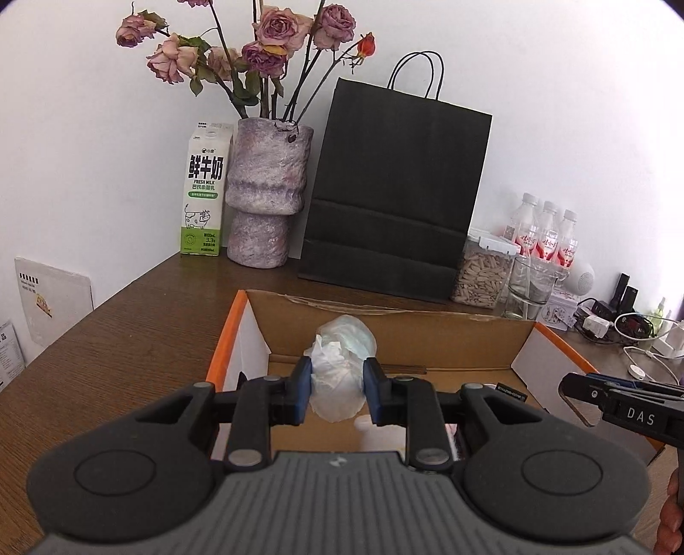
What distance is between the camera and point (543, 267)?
562 millimetres

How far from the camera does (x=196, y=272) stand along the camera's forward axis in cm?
45.8

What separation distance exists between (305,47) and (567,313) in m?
0.679

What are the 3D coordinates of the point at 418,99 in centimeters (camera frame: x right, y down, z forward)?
(12.2, -28.9, 42.4)

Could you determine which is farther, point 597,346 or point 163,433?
point 597,346

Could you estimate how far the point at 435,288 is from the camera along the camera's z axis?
1.693 feet

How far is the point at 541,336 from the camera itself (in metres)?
0.314

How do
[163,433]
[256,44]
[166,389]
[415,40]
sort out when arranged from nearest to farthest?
1. [163,433]
2. [166,389]
3. [256,44]
4. [415,40]

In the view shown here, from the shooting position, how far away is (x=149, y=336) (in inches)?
11.30

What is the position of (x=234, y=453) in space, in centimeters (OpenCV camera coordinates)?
(-2.3, 3.7, 6.0)

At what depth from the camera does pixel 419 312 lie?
29.8 cm

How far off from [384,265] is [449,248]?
0.110 meters

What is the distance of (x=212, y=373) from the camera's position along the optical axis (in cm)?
15.9

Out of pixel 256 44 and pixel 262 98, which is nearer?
pixel 256 44

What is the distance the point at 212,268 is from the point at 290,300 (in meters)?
0.266

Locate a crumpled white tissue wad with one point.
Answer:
(333, 384)

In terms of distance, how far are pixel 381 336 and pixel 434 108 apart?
0.362 m

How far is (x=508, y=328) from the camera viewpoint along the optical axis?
32.2cm
